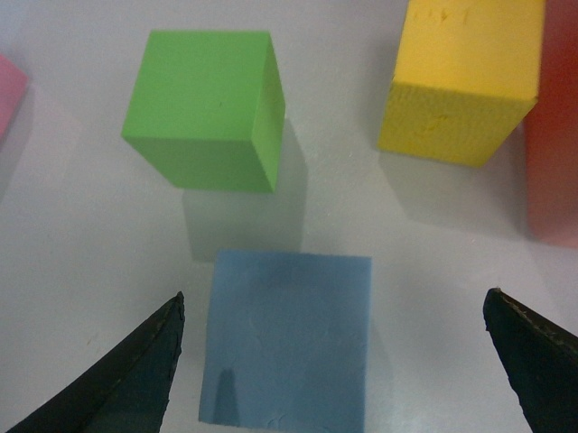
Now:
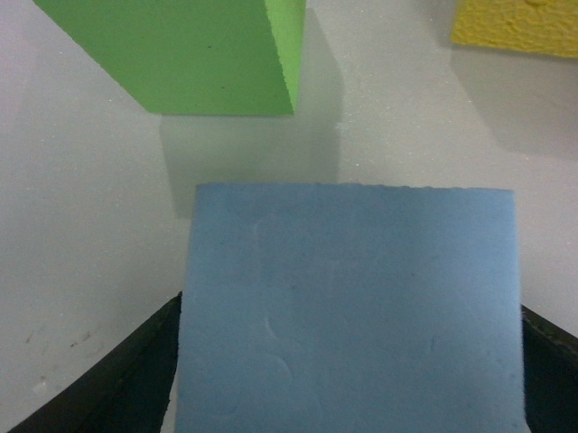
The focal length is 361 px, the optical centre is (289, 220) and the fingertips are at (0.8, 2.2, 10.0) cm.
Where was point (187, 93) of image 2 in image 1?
[204, 180]
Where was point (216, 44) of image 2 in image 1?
[225, 160]
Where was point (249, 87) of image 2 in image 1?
[244, 180]
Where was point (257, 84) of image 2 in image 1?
[249, 178]
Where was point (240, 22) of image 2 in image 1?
[240, 154]
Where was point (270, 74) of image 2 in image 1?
[257, 175]
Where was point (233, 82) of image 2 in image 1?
[234, 177]
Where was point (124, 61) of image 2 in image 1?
[168, 166]
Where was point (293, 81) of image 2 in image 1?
[273, 176]
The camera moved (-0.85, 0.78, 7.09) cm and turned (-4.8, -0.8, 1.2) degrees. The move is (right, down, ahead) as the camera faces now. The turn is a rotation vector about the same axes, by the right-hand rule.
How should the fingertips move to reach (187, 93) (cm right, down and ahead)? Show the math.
In image 1: (204, 180)
Lens distortion: small
Without the rotation = (204, 180) rotated by (4.8, 0.8, -1.2) degrees = (207, 151)
Shift in y = 151 - 93 = 58 px
Pixels from centre = 151 - 220 = -69 px
Depth = (focal length · move down - pixels from centre · move ahead) / shift = (361 · 0.78 - (-69) · 7.09) / 58 = (281.58 - (-489.21)) / 58 = 770.79 / 58 = 13.3 cm
Right of the camera = (x - centre x) · depth / focal length = (187 - 289) · 13.3 / 361 = -3.8 cm
Down from the camera = (y - centre y) · depth / focal length = (93 - 220) · 13.3 / 361 = -4.7 cm
Offset = (right, down, depth) - fingertips = (-3.8, -4.7, 13.3) - (0.8, 2.2, 10.0) = (-4.6, -6.9, 3.3) cm
Is that point where the fingertips would close? no
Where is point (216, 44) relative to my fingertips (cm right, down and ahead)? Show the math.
In image 1: (225, 160)
Lens distortion: small
Without the rotation = (225, 160) rotated by (4.8, 0.8, -1.2) degrees = (228, 130)
Shift in y = 130 - 44 = 86 px
Pixels from centre = 130 - 220 = -90 px
Depth = (focal length · move down - pixels from centre · move ahead) / shift = (361 · 0.78 - (-90) · 7.09) / 86 = (281.58 - (-638.1)) / 86 = 919.68 / 86 = 10.7 cm
Right of the camera = (x - centre x) · depth / focal length = (216 - 289) · 10.7 / 361 = -2.2 cm
Down from the camera = (y - centre y) · depth / focal length = (44 - 220) · 10.7 / 361 = -5.2 cm
Offset = (right, down, depth) - fingertips = (-2.2, -5.2, 10.7) - (0.8, 2.2, 10.0) = (-3.0, -7.4, 0.7) cm
Is that point where the fingertips would close? no
